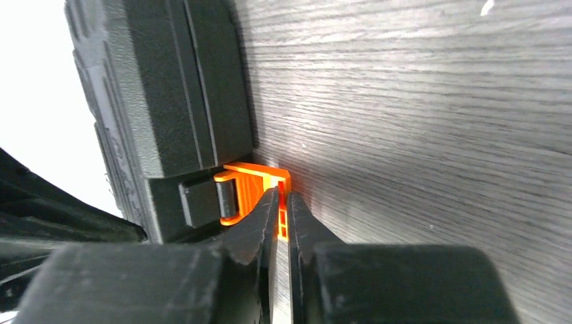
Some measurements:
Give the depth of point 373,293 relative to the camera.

~3.1 cm

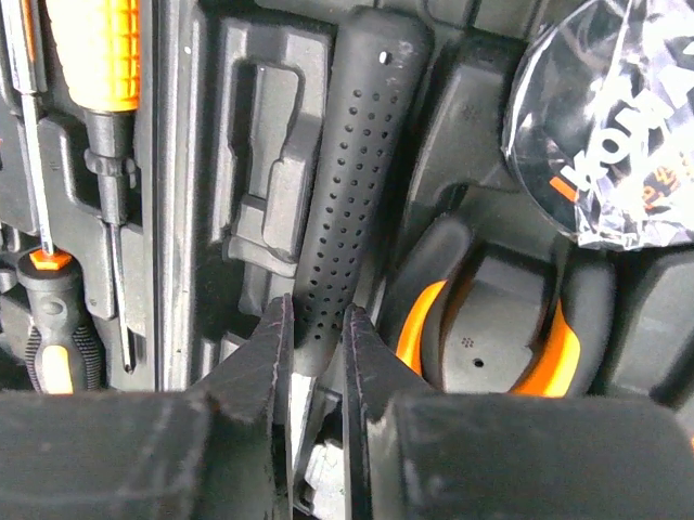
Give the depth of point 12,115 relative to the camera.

~15.7 cm

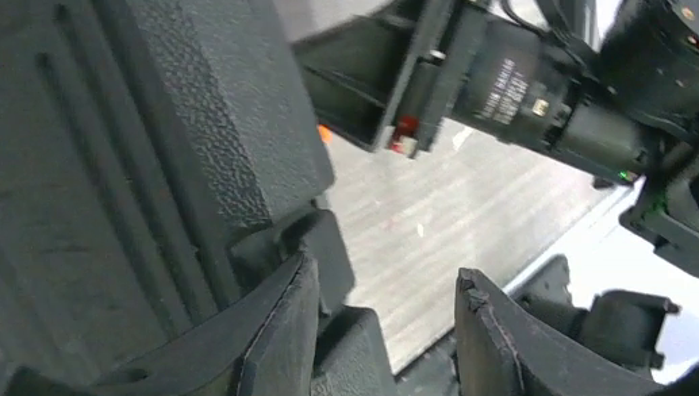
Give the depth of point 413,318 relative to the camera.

~46.1 cm

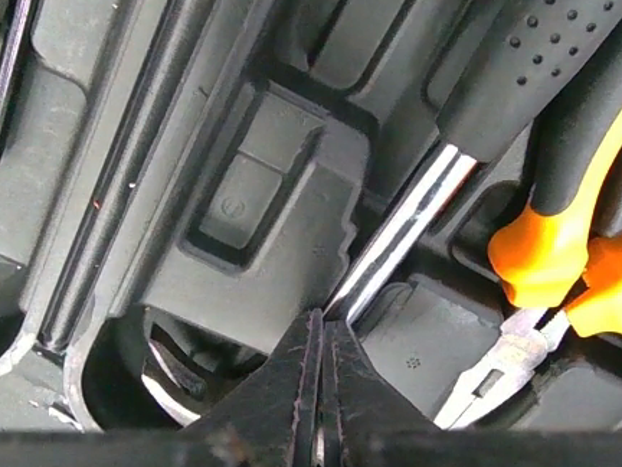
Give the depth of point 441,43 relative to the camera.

~13.7 cm

